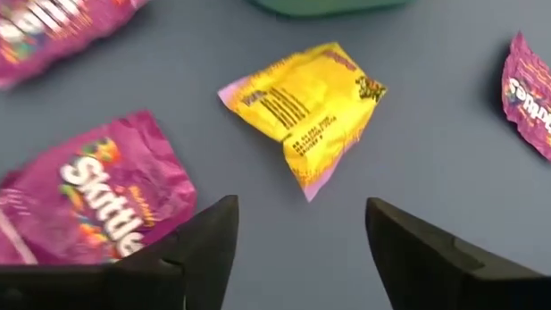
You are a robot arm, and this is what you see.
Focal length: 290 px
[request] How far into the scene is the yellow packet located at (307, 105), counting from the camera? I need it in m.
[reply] 0.14 m from the camera.
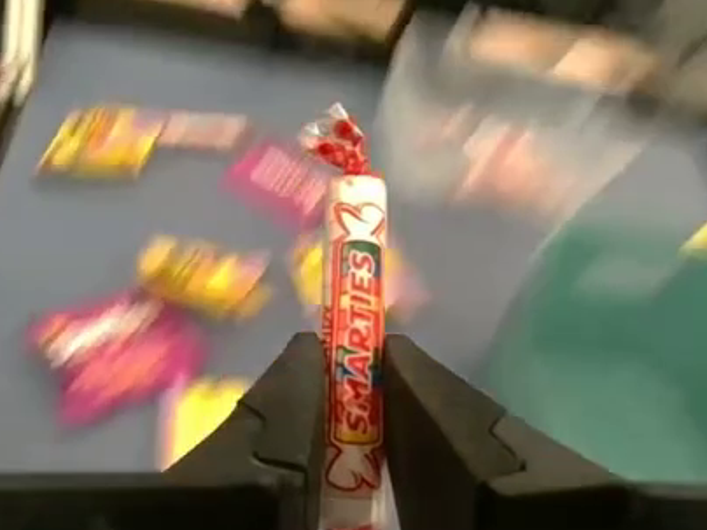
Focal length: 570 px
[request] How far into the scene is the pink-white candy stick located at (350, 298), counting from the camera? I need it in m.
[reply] 0.10 m from the camera.
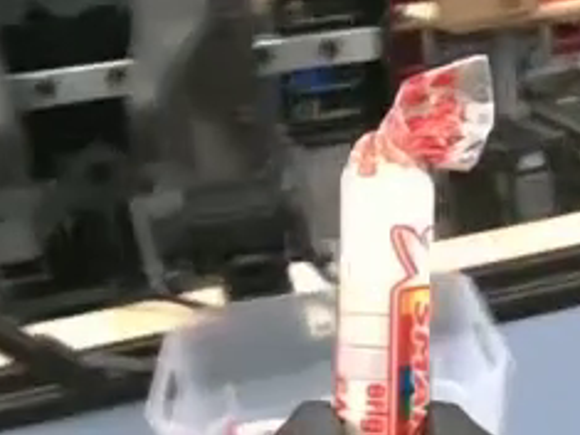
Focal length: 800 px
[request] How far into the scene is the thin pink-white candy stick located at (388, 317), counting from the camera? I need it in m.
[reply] 0.10 m from the camera.
